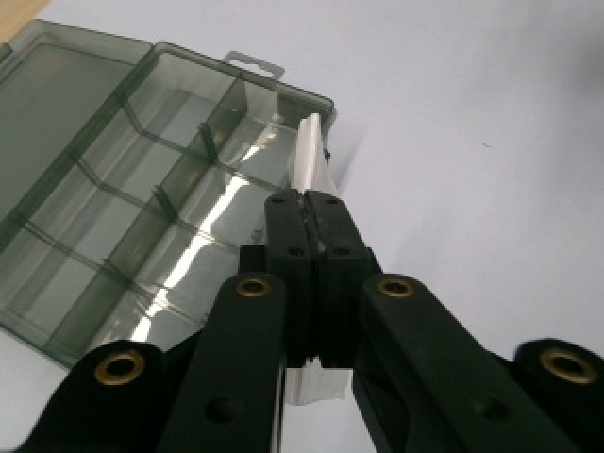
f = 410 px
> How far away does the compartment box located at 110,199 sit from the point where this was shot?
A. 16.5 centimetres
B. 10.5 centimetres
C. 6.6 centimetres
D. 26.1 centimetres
D.
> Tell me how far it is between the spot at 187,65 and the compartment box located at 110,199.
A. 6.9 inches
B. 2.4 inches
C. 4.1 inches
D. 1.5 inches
C.
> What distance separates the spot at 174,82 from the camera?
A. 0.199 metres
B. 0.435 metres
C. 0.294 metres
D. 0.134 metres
C.
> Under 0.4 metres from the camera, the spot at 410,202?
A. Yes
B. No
A.
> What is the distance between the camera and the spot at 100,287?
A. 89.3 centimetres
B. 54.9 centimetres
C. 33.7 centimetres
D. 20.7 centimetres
D.
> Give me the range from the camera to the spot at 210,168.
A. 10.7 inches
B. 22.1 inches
A.
